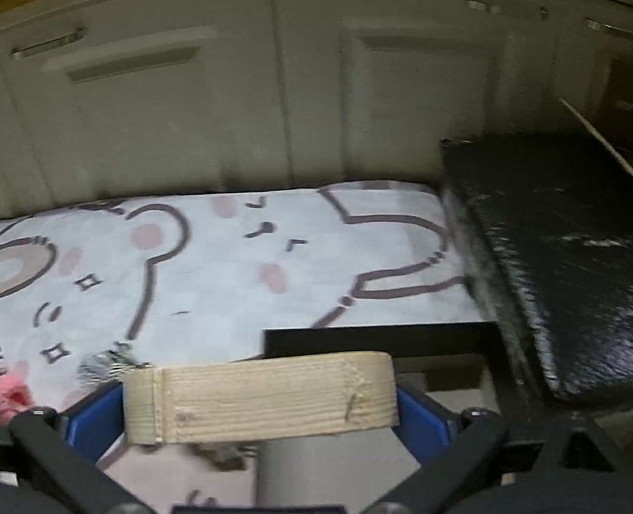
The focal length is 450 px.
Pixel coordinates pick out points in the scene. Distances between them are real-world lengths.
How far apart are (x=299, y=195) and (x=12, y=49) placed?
398 millimetres

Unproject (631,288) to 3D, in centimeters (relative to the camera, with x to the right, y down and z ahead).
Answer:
(30.6, 2.5, 34.9)

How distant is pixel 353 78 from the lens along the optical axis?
484mm

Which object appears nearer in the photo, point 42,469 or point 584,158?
point 42,469

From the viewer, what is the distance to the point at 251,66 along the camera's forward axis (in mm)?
460

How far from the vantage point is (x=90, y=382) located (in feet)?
1.18

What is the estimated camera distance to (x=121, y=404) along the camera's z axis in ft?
0.35

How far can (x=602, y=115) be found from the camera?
527mm

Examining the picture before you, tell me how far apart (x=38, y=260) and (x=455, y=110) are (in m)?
0.55

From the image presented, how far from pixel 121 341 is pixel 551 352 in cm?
38.7

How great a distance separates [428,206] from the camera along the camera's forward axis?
55.3cm

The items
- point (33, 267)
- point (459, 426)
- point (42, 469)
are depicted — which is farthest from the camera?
point (33, 267)

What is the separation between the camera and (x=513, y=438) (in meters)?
0.08

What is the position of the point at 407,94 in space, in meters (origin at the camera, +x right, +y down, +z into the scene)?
(0.113, -0.194, 0.504)

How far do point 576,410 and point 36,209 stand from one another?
26.87 inches

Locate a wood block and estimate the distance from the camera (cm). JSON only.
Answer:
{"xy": [262, 404], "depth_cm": 10.5}

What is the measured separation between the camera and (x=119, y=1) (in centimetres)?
37.7

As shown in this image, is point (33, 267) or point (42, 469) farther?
point (33, 267)
